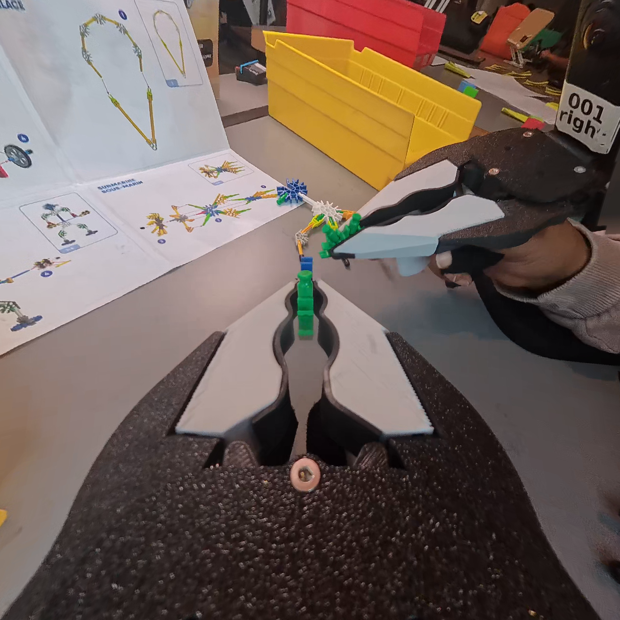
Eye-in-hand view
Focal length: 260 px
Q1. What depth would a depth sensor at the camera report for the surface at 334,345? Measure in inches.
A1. 3.8 inches.

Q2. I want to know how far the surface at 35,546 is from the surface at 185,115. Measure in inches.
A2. 15.3 inches.

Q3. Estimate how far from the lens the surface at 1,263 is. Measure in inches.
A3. 7.7 inches.

